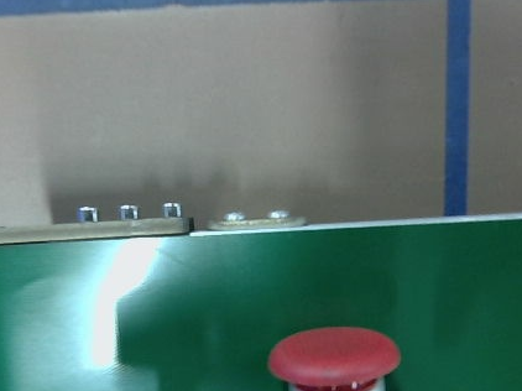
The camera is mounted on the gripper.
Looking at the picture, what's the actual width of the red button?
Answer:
about 2.0 centimeters
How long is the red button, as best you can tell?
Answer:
about 4.4 centimeters
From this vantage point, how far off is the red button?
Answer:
about 18.8 centimeters
